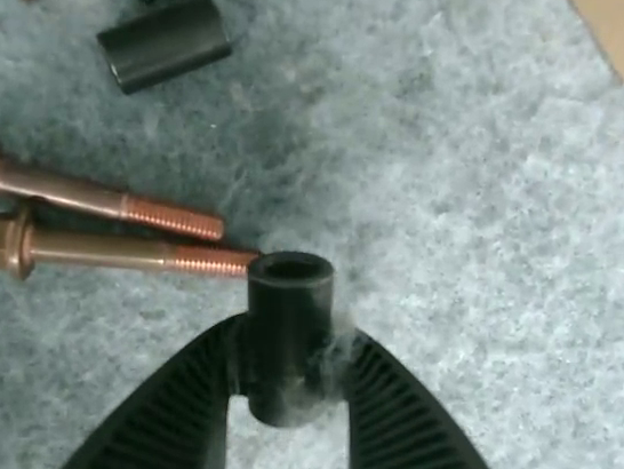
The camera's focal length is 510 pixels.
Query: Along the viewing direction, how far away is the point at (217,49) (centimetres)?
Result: 14.8 cm
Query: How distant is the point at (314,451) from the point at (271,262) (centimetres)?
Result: 8.2 cm
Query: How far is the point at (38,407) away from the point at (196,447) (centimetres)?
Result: 8.6 cm
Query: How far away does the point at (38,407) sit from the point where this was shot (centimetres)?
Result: 14.8 cm
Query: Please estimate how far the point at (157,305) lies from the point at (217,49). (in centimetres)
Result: 7.7 cm
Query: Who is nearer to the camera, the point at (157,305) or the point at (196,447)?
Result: the point at (196,447)
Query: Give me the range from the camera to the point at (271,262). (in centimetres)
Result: 10.9 cm
